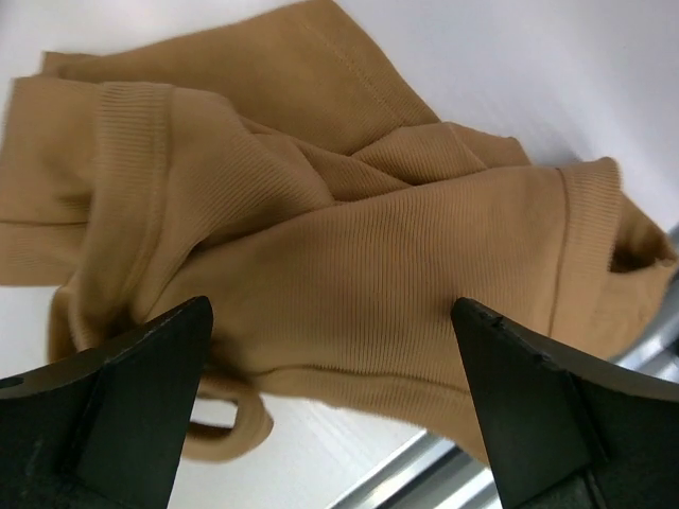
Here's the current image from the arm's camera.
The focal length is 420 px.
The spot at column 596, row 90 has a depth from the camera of 0.200 m.
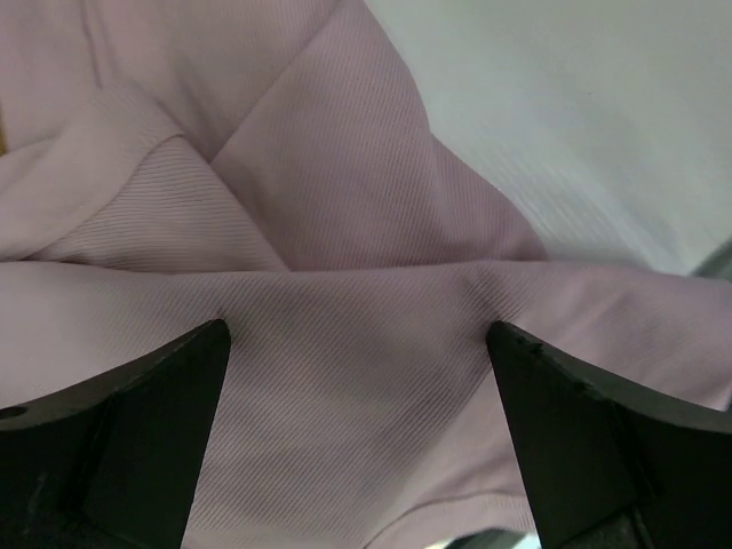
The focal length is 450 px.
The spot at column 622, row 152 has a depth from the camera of 0.184 m.
